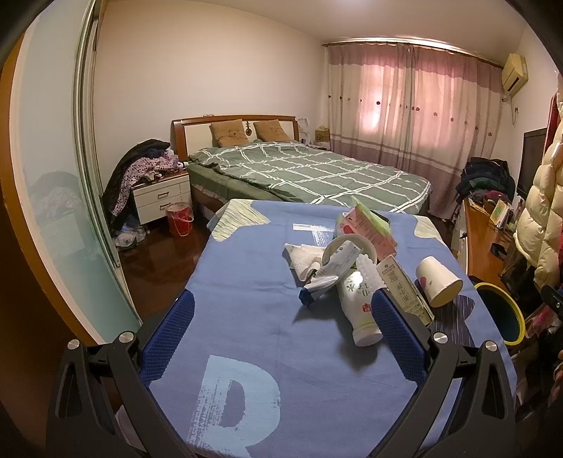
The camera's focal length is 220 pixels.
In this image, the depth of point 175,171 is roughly 6 feet.
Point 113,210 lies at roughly 5 feet from the camera.
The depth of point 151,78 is 5 feet.
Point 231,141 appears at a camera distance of 7 feet.
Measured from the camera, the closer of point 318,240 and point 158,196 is point 318,240.
